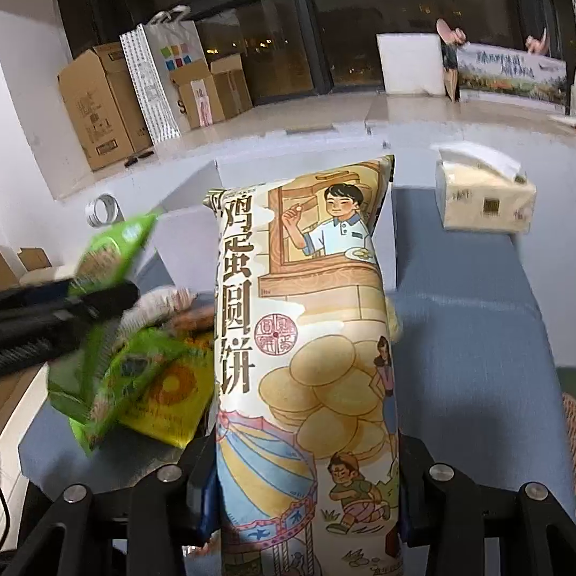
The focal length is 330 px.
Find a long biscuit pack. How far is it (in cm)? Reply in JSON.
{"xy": [307, 427], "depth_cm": 7.8}
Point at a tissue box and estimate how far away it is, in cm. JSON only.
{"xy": [476, 198], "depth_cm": 36.5}
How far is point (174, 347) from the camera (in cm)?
30.6
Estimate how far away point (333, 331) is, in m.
0.08
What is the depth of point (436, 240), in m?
0.40
